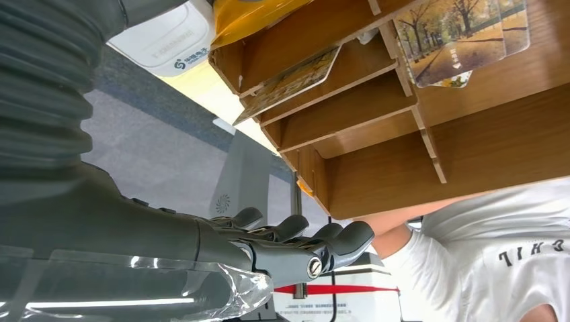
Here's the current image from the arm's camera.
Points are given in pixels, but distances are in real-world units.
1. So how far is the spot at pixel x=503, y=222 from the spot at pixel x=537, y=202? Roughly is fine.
84 millimetres
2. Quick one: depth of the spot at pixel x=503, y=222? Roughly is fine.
715 millimetres
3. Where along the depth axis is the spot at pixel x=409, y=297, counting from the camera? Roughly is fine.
721 millimetres
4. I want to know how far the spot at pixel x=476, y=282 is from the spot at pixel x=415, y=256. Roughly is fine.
154 millimetres
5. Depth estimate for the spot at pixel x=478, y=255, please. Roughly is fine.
700 millimetres
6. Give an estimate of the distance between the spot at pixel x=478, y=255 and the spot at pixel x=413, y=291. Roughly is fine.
176 millimetres
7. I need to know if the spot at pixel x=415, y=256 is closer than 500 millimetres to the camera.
no
